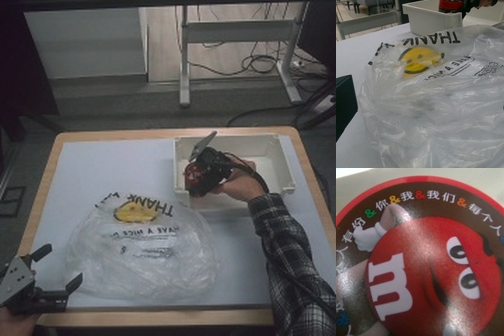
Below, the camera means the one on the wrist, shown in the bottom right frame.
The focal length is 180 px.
Guess how far the spot at 443,257 is from the lens. Report lengths in m. Answer: 0.067 m
Guess how far the spot at 471,179 is from the lens. Report lengths in m. Answer: 0.128 m
Guess how far the spot at 460,228 is from the lens. Report lengths in m. Answer: 0.071 m
Guess how far the spot at 473,251 is from the lens. Report lengths in m. Answer: 0.069 m
Guess how far the spot at 501,183 is from the lens. Report lengths in m. Answer: 0.154 m
